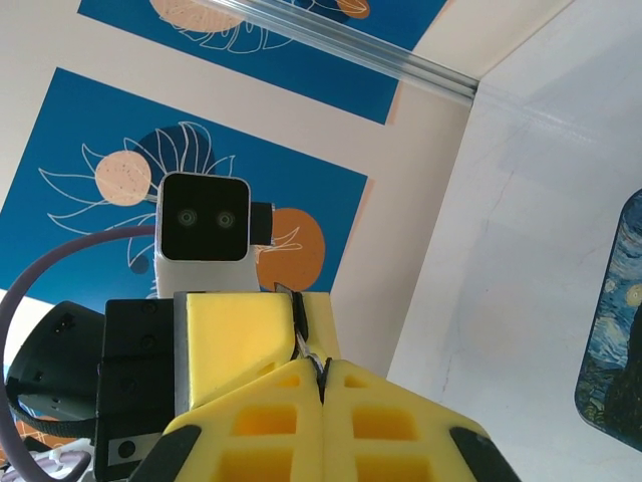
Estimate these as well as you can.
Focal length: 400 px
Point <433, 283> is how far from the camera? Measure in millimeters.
623 millimeters

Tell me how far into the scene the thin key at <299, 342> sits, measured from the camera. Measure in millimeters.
105 millimeters

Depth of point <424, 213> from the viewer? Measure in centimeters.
78.1 centimeters

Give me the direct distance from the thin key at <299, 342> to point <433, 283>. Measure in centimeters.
55.2 centimeters

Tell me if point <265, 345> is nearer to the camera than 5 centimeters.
no

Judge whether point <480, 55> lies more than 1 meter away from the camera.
no

